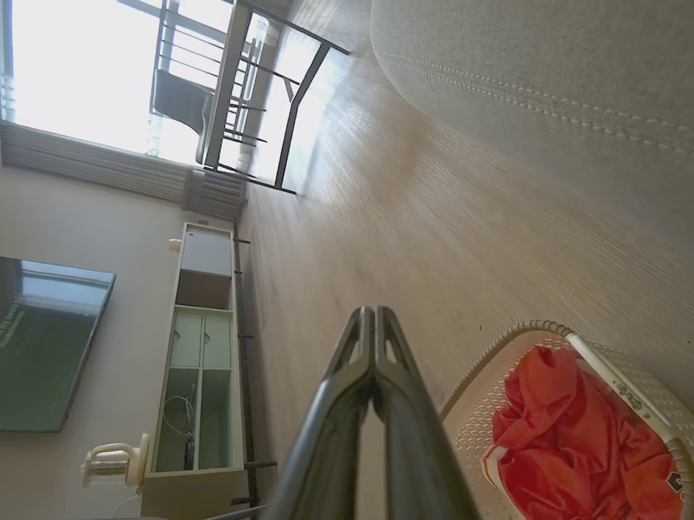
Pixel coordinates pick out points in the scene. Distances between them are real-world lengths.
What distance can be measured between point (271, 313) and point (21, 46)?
10.402ft

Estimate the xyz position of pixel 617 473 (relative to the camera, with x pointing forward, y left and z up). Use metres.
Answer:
(0.332, -0.269, -0.213)

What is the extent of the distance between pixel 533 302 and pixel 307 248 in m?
1.153

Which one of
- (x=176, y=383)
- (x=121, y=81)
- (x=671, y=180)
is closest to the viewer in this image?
(x=671, y=180)

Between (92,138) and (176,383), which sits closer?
(176,383)

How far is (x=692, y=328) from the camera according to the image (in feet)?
1.149

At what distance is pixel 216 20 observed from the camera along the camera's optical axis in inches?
120.82

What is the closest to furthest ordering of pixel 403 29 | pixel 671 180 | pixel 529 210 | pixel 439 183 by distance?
1. pixel 671 180
2. pixel 403 29
3. pixel 529 210
4. pixel 439 183

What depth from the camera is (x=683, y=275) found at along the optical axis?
36.4 cm

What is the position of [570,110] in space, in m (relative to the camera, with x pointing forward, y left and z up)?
(0.182, -0.120, 0.081)

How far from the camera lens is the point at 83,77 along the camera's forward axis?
310.9 cm

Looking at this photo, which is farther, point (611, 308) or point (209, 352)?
point (209, 352)

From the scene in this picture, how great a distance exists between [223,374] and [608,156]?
6.246 feet

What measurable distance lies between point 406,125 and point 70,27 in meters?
3.437

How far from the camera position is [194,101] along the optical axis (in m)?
3.036

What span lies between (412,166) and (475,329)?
46.1 centimetres

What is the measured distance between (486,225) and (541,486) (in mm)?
413

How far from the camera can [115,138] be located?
3390mm

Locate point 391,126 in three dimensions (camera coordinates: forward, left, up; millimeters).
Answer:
(1041, -132, 394)

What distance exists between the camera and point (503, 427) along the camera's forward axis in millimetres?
436

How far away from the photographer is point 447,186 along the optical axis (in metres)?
0.765

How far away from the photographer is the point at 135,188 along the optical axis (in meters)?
3.510

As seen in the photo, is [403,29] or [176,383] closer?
[403,29]
